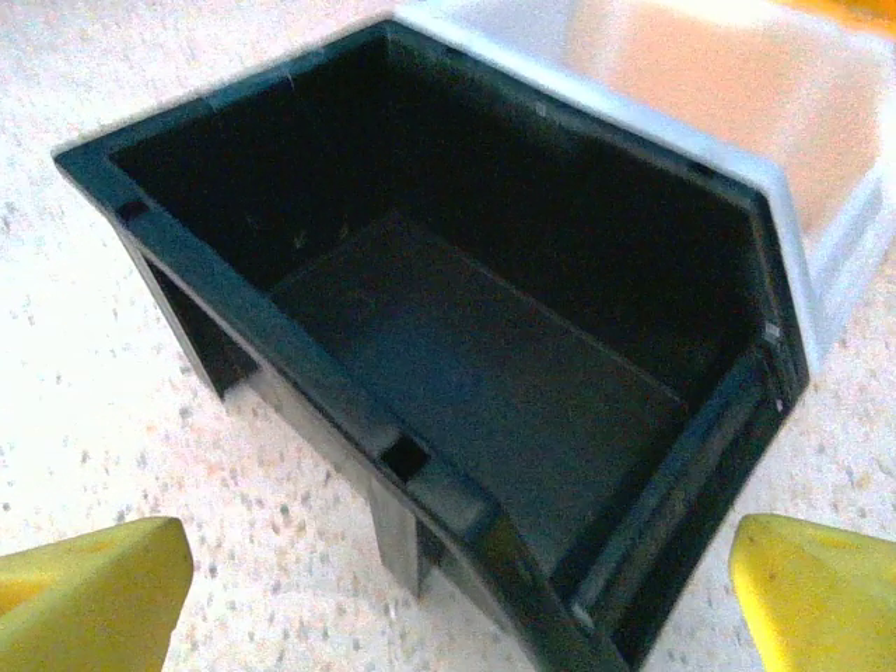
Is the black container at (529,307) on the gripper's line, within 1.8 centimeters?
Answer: No.
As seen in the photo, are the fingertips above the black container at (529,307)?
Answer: No.
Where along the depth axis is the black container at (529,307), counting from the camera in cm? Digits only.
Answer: 21.5
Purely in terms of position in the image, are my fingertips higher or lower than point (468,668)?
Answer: Higher.
